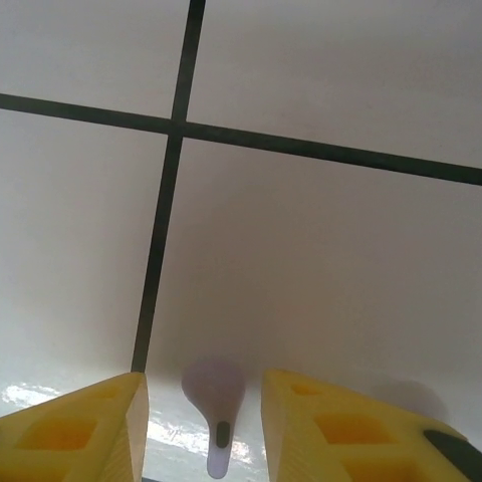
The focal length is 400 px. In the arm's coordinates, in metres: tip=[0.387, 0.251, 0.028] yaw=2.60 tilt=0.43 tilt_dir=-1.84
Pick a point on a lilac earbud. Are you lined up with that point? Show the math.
Lilac earbud: pixel (214, 394)
Spot straight below the gripper: (210, 369)
Error right in the picture ≈ 0.001 m
Error up in the picture ≈ -0.006 m
Picture right, in the arm's axes = (cos(yaw), sin(yaw)) = (cos(2.60), sin(2.60)) = (-0.857, 0.516)
Picture up, in the arm's axes = (-sin(yaw), cos(yaw)) = (-0.516, -0.857)
Move = error right × picture right + error up × picture up = 0.001 × (-0.857, 0.516) + (-0.006) × (-0.516, -0.857) = (0.002, 0.006) m
New position = tip + move = (0.387, 0.251) + (0.002, 0.006) = (0.389, 0.257) m
Length of the move = √(0.002² + 0.006²) = 0.006 m
Lined up (within 0.02 m)? 0.006 < 0.02, so yes
